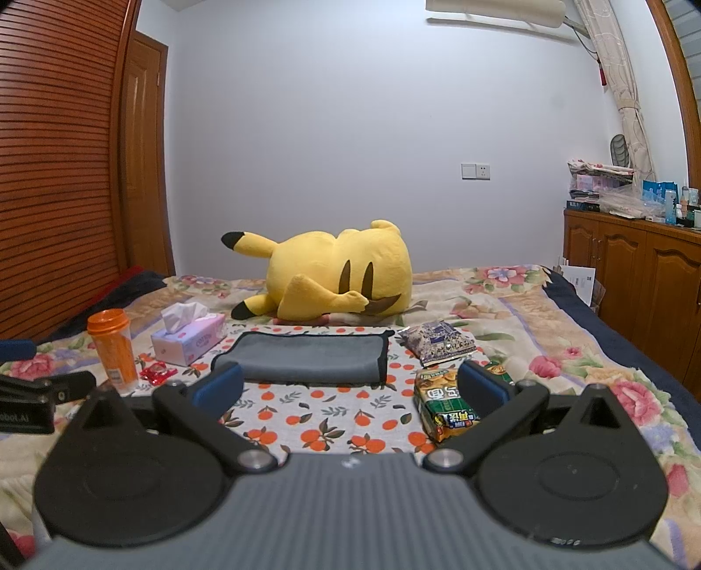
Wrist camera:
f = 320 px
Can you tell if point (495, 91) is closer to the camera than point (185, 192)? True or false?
true
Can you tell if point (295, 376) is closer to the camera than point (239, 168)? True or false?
true
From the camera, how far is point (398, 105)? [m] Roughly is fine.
1.6 m
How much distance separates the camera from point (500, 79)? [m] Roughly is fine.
1.5 m
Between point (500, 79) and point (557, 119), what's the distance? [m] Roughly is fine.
0.4 m
